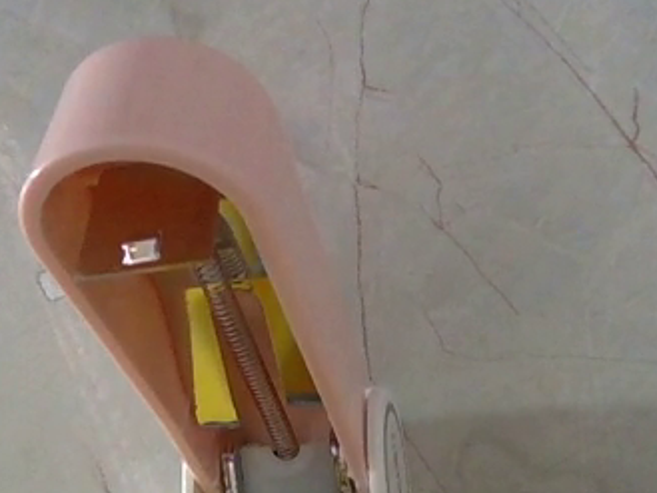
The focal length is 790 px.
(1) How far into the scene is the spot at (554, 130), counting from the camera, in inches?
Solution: It's 4.7 in away.
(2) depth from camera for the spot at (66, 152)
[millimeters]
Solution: It's about 59 mm away.
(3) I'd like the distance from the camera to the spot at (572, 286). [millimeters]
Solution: Estimated at 117 mm.
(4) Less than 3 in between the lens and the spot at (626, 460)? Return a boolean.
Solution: false
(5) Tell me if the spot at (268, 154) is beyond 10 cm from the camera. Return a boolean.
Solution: false
